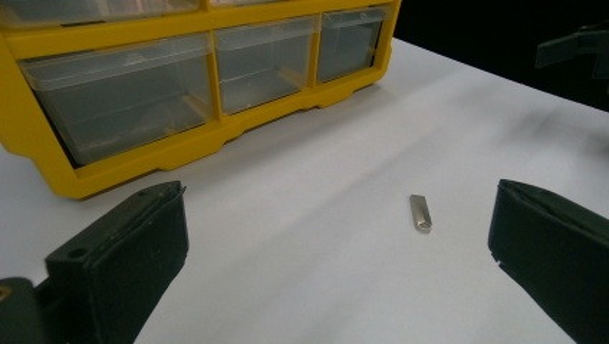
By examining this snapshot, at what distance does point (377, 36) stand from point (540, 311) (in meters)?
0.337

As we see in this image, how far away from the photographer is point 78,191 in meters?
0.223

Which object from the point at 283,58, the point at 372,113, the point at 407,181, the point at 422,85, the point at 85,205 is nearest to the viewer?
the point at 85,205

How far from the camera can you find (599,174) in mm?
319

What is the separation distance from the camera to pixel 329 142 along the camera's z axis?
0.325 meters

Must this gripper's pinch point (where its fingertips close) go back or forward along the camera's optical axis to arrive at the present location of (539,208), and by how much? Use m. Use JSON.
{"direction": "back", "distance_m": 0.048}

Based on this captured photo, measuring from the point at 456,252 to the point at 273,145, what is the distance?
18.6cm

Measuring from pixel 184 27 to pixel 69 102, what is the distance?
0.091 metres

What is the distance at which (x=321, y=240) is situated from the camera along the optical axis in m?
0.228

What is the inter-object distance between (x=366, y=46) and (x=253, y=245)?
30.0 centimetres

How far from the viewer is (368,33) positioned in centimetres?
38.3

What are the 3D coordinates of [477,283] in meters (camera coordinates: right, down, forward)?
(0.118, 0.076, 0.212)

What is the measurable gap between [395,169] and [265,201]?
5.14 inches

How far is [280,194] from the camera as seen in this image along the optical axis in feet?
0.855

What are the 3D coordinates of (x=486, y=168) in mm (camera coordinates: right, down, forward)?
(183, -4, 312)

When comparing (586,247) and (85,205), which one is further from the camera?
(85,205)

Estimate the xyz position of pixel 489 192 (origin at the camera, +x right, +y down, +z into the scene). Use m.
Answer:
(0.169, 0.019, 0.285)

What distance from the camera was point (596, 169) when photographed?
1.065ft

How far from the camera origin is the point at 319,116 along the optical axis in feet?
1.187

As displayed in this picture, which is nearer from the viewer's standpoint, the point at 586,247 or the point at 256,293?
the point at 586,247

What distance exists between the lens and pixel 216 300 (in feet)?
0.616

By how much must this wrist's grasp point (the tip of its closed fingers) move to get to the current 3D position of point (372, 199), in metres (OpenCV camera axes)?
(0.048, 0.016, 0.151)

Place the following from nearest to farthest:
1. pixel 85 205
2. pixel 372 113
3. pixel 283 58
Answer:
pixel 85 205 → pixel 283 58 → pixel 372 113

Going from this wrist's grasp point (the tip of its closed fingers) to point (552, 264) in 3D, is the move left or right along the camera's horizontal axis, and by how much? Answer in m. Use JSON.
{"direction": "right", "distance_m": 0.040}

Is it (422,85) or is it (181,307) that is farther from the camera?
(422,85)

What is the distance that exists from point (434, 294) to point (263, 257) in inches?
4.55

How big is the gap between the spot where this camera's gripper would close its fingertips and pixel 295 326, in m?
0.107
